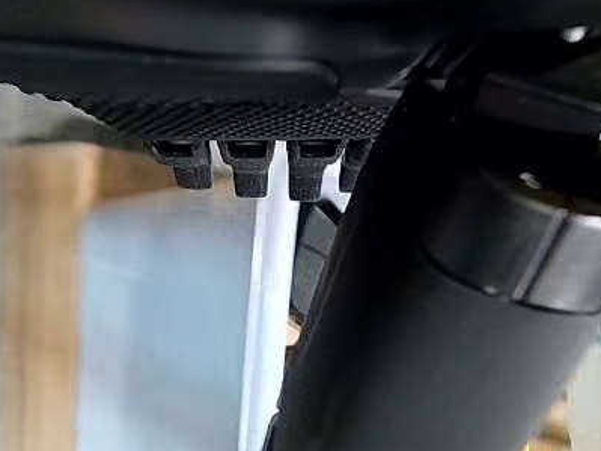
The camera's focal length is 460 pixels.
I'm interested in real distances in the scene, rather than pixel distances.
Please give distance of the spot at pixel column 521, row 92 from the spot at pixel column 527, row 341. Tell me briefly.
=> I'd say 33 millimetres.
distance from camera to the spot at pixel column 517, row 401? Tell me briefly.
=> 67 millimetres or so.
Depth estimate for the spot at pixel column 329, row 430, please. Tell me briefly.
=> Roughly 75 millimetres.
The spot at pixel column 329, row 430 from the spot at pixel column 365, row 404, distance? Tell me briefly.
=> 9 millimetres
